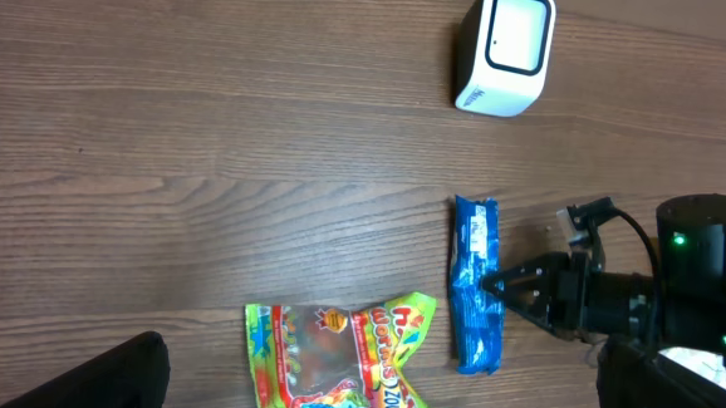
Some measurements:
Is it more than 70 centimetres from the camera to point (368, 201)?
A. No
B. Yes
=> A
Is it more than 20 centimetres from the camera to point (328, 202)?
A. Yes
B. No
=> A
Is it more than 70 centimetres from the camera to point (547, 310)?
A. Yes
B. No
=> B
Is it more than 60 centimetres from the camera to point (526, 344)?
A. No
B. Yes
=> A
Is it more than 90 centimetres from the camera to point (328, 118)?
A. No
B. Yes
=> A
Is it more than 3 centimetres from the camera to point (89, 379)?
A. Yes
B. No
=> A
